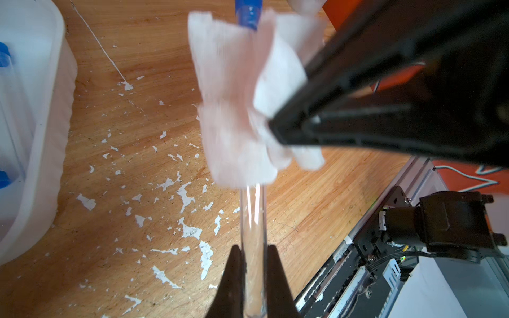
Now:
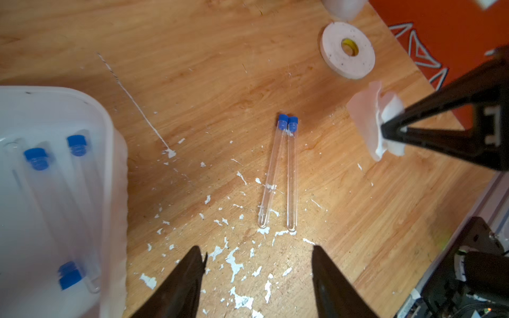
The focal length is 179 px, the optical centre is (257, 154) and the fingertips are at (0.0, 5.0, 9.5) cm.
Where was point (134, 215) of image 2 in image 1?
[76, 136]
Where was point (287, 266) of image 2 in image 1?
[238, 205]
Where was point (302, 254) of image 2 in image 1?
[253, 196]
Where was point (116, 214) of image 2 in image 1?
[57, 121]
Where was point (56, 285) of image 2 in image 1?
out of view
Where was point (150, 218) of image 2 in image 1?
[96, 141]
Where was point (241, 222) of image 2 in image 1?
[196, 160]
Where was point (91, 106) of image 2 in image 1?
[46, 6]
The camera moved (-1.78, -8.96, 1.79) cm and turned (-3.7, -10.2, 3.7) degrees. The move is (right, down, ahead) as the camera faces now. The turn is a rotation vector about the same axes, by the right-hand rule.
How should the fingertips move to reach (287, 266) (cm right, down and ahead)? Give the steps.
Same point in image 1: (238, 205)
Lens distortion: small
Without the rotation = (238, 205) rotated by (3.7, 10.2, -3.7) degrees = (273, 193)
Shift in y = 193 - 266 = -73 px
Pixels from centre = 193 - 154 = 39 px
Depth = (focal length * move down - pixels from centre * move ahead) / shift = (179 * (-8.96) - 39 * 1.79) / (-73) = (-1603.84 - 69.81) / (-73) = -1673.65 / (-73) = 22.9 cm
Right of the camera: about 3.9 cm
Down from the camera: about 13.6 cm
From the fingertips = (right, down, depth) - fingertips = (3.9, 13.6, 22.9) - (0.0, 5.0, 9.5) = (3.9, 8.6, 13.4) cm
If I closed now, would that point be between the fingertips? no
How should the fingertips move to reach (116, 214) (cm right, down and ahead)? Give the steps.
Same point in image 1: (57, 121)
Lens distortion: small
Without the rotation = (57, 121) rotated by (3.7, 10.2, -3.7) degrees = (114, 125)
Shift in y = 125 - 214 = -89 px
Pixels from centre = 125 - 154 = -29 px
Depth = (focal length * move down - pixels from centre * move ahead) / shift = (179 * (-8.96) - (-29) * 1.79) / (-89) = (-1603.84 - (-51.91)) / (-89) = -1551.93 / (-89) = 17.4 cm
Right of the camera: about -13.8 cm
Down from the camera: about 5.6 cm
From the fingertips = (right, down, depth) - fingertips = (-13.8, 5.6, 17.4) - (0.0, 5.0, 9.5) = (-13.8, 0.6, 7.9) cm
If I closed now, would that point be between the fingertips? no
